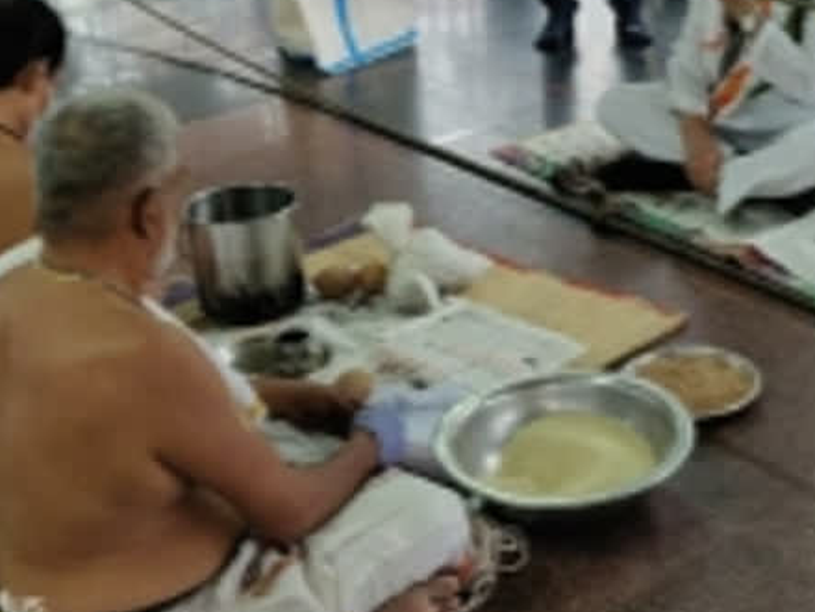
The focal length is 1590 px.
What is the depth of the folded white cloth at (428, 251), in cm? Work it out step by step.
Endpoints: (369, 208), (475, 280)
True size ≈ 25.6 cm
Size in the image = √((475 − 369)² + (280 − 208)²) = 128 px
Distance = focal length × true size ÷ size in the image = 1590 × 25.6 ÷ 128 = 318.0 cm
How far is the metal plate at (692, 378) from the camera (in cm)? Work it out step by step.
Endpoints: (620, 371), (763, 387)
True size ≈ 25.8 cm
Size in the image = √((763 − 620)² + (387 − 371)²) = 144 px
Distance = focal length × true size ÷ size in the image = 1590 × 25.8 ÷ 144 = 284.9 cm
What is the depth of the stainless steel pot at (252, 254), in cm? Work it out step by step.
Endpoints: (244, 184), (244, 325)
True size ≈ 26.8 cm
Size in the image = 325 − 184 = 141 px
Distance = focal length × true size ÷ size in the image = 1590 × 26.8 ÷ 141 = 302.2 cm
